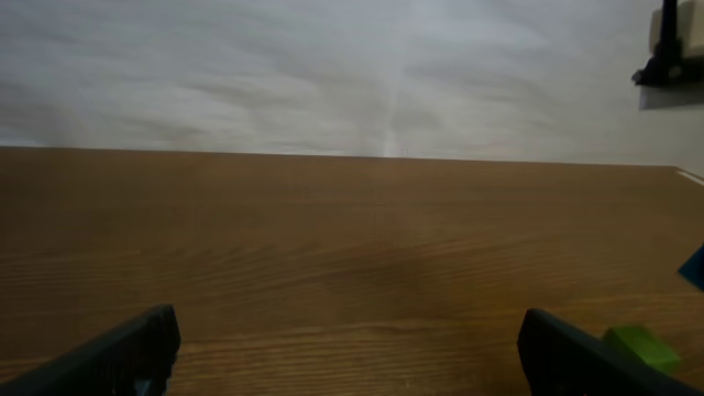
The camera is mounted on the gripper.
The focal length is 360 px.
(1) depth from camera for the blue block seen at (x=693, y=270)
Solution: ~7.5 in
